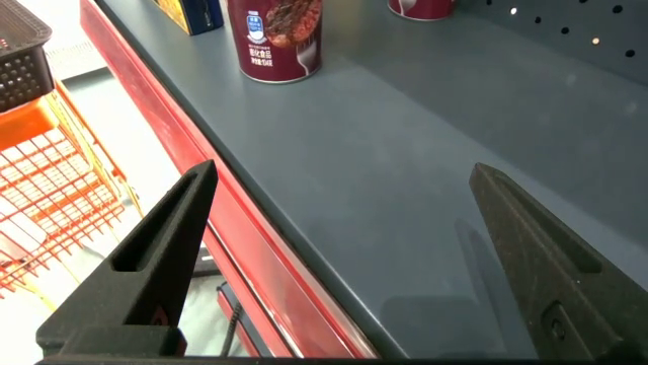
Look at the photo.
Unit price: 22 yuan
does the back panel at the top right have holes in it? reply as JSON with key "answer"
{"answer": "yes"}
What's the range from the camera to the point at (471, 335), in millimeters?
141
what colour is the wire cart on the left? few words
Orange
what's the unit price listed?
The unit price is 22 yuan.
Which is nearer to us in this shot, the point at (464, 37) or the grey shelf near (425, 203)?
grey shelf near (425, 203)
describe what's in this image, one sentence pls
A wrist-camera view between two black gripper fingers over a grey store shelf with a red front edge, with a couple of dark red cans near the top and an orange wire cart on the left.
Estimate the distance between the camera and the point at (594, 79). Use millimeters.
269
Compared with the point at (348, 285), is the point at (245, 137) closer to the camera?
nope
